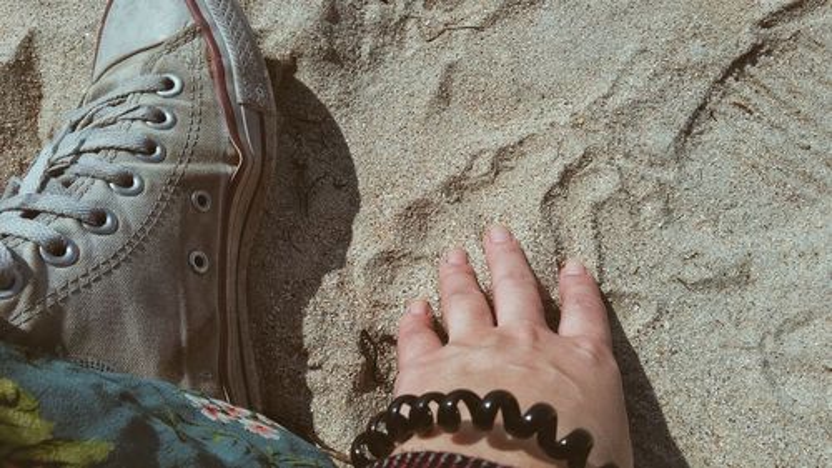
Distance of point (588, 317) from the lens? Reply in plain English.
The depth of point (588, 317) is 563 millimeters.
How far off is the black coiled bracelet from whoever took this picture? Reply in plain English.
Relative to the camera, the black coiled bracelet sits at a depth of 498 millimeters.
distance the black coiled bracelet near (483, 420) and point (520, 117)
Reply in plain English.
The 3D distance between the black coiled bracelet near (483, 420) and point (520, 117) comes to 153 millimeters.
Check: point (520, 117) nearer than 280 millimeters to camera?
No
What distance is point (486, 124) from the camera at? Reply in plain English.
The z-distance from the camera to point (486, 124) is 608 millimeters.
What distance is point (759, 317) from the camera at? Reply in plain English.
In this image, the depth of point (759, 317) is roughly 564 millimeters.
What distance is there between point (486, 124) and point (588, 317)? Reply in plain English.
The distance of point (486, 124) from point (588, 317) is about 94 millimeters.
